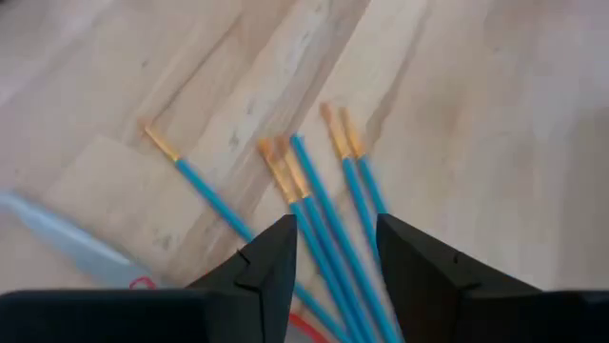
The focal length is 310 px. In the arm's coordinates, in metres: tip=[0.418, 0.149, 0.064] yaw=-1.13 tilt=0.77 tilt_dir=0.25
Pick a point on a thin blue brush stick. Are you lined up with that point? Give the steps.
Thin blue brush stick: pixel (328, 205)
Where the gripper would land if lowered straight down: (304, 252)
Offset right in the picture: about 0.013 m
Offset up in the picture: about 0.026 m
Picture right, in the arm's axes = (cos(yaw), sin(yaw)) = (cos(-1.13), sin(-1.13)) = (0.427, -0.904)
Picture up, in the arm's axes = (-sin(yaw), cos(yaw)) = (0.904, 0.427)
Move = offset right * picture right + offset up * picture up = 0.013 * (0.427, -0.904) + 0.026 * (0.904, 0.427) = (0.029, -0.001) m
New position = tip + move = (0.418, 0.149) + (0.029, -0.001) = (0.447, 0.148) m
Distance to move = sqrt(0.029^2 + (-0.001)^2) = 0.029 m
Lined up (within 0.02 m)? 0.029 >= 0.02, so no
